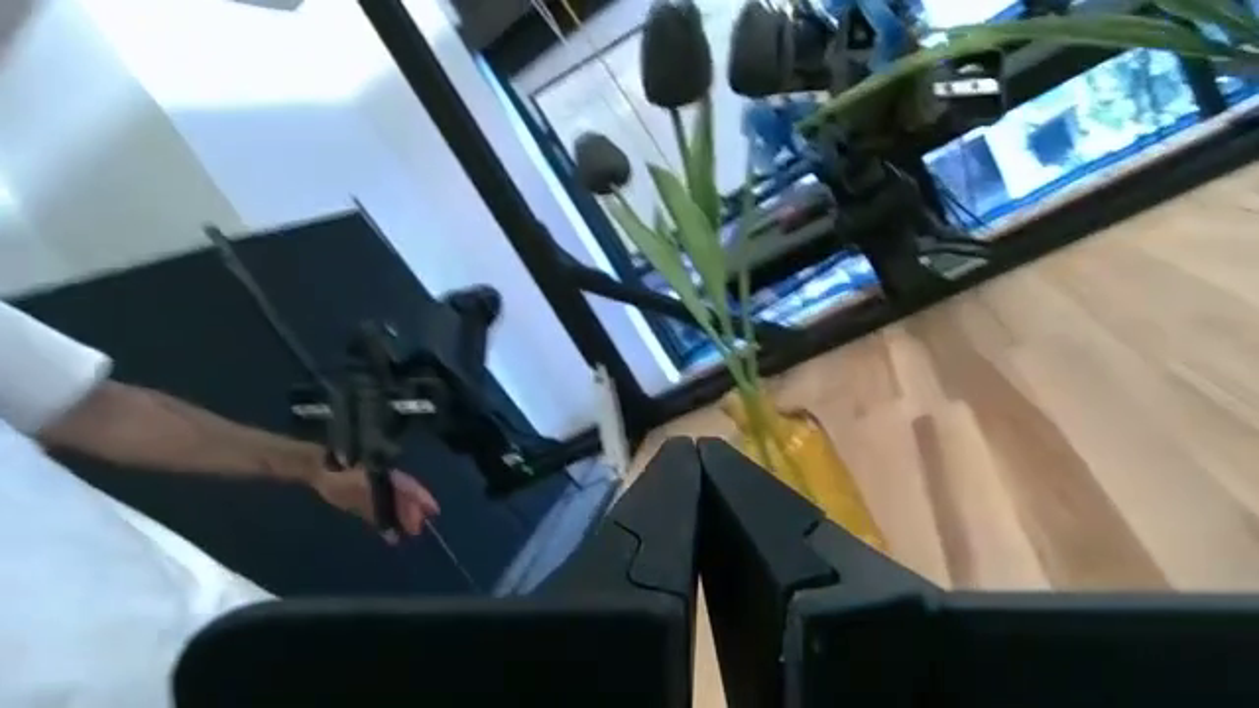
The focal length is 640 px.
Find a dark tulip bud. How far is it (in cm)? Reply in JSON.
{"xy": [675, 56], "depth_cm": 29.3}
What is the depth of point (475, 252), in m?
3.23
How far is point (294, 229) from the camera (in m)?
2.50
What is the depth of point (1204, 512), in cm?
29.6
